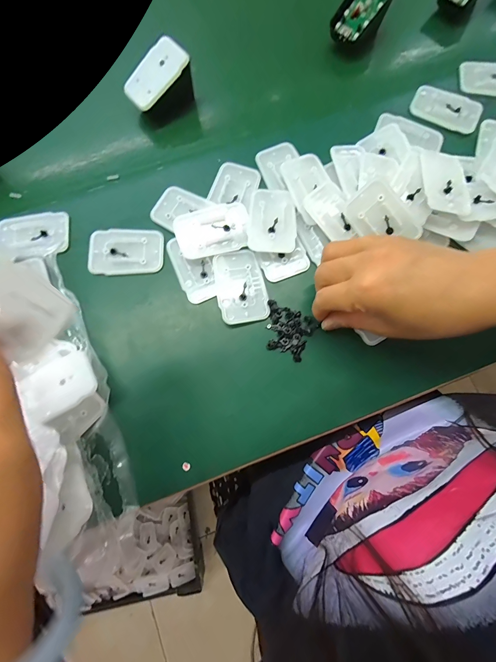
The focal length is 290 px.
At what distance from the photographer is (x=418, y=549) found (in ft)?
0.484

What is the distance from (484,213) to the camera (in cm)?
25.5

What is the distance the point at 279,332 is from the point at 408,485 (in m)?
0.145

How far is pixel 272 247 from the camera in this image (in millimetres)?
264

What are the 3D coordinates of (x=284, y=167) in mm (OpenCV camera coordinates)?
(37, -161, 284)

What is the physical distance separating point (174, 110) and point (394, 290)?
30.6 centimetres

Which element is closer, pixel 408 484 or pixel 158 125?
pixel 408 484

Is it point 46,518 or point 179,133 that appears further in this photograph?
point 179,133

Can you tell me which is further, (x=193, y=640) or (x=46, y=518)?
(x=193, y=640)

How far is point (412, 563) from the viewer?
5.65 inches

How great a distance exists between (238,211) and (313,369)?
180 millimetres

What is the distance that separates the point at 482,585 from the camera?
0.410 ft

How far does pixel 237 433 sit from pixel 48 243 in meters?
0.257

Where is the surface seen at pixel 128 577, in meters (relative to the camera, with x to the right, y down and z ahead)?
(-0.333, 0.683, 0.799)

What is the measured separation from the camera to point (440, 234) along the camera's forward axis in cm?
26.6

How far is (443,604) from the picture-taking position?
0.127 m

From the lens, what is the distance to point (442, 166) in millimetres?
269

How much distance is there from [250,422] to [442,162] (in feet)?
1.025

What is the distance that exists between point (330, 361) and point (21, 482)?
27.1 cm

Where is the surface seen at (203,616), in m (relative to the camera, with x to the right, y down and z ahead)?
(-0.144, 0.928, 0.935)

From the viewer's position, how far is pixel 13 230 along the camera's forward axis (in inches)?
10.89

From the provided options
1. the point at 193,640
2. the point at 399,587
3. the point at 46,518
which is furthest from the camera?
the point at 193,640

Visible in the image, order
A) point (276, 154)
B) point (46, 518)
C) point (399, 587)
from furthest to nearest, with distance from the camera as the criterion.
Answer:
point (276, 154), point (46, 518), point (399, 587)
